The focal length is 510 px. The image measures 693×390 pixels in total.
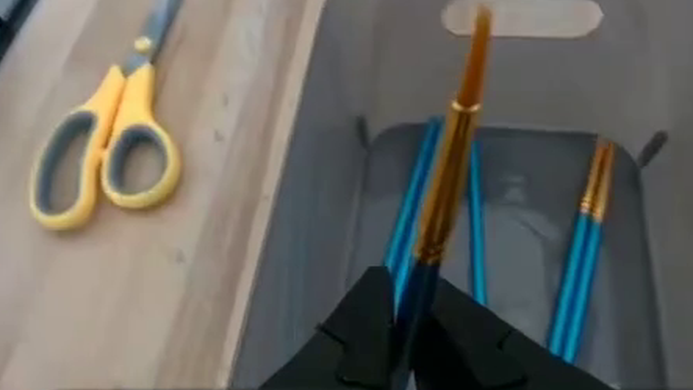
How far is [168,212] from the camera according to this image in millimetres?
238

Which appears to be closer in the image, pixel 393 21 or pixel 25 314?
pixel 393 21

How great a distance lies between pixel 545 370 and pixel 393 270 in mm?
147

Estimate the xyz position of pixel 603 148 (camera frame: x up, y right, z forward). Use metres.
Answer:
(0.021, 0.113, 0.220)

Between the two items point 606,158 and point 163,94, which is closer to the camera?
point 606,158

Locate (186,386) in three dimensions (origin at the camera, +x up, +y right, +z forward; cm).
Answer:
(-7.5, -6.3, 19.7)

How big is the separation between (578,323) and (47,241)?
0.236m

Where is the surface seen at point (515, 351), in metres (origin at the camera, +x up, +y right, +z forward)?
(-0.021, 0.022, 0.066)

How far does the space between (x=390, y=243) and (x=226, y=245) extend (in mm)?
74

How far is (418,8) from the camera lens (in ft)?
0.628

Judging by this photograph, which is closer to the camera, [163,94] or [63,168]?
[63,168]

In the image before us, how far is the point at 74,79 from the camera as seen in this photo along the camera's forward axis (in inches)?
11.47

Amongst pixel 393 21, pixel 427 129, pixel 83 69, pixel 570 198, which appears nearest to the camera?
pixel 393 21

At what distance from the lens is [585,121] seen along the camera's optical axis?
219 millimetres

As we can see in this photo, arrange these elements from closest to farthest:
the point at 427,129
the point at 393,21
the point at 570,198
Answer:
1. the point at 393,21
2. the point at 570,198
3. the point at 427,129

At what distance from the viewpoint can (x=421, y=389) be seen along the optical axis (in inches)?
3.48

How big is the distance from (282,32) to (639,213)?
0.205m

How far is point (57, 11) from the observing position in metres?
0.324

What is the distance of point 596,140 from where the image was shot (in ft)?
0.728

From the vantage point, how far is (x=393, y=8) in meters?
0.191

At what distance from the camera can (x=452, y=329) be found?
0.243 feet

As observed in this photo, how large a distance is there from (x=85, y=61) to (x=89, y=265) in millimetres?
135
